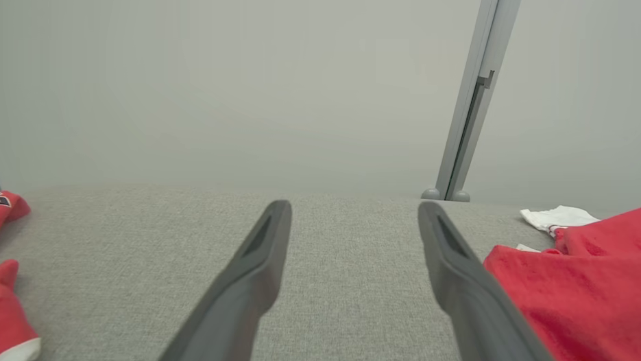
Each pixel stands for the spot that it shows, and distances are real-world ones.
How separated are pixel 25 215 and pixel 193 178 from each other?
39.0 centimetres

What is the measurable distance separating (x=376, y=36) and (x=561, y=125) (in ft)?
1.41

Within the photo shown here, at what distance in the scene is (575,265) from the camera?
0.20 m

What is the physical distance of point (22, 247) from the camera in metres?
0.31

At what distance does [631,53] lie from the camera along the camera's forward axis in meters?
0.57

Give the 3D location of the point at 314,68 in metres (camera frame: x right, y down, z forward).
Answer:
(-0.010, -0.209, 0.639)

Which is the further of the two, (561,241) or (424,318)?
(561,241)

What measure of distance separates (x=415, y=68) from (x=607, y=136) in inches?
17.75

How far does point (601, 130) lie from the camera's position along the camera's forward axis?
0.64m

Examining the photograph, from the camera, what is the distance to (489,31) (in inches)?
23.07

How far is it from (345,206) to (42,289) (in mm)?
274

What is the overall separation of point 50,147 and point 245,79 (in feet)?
1.43

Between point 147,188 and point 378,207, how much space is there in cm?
28.0

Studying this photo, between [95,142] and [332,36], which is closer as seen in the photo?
[332,36]

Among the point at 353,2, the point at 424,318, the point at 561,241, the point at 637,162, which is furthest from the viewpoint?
the point at 637,162

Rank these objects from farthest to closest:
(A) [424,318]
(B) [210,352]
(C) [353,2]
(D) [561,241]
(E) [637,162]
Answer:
(E) [637,162] → (C) [353,2] → (D) [561,241] → (A) [424,318] → (B) [210,352]

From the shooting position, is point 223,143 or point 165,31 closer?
point 165,31

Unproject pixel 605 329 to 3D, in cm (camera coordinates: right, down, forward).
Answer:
(16.5, 8.7, 17.1)

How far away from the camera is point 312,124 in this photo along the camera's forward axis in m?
0.69

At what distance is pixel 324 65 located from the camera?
2.083ft

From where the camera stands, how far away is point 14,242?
12.64 inches

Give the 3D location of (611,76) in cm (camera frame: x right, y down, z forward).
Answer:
(57.4, -20.8, 59.2)

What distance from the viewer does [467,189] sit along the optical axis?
0.73 meters
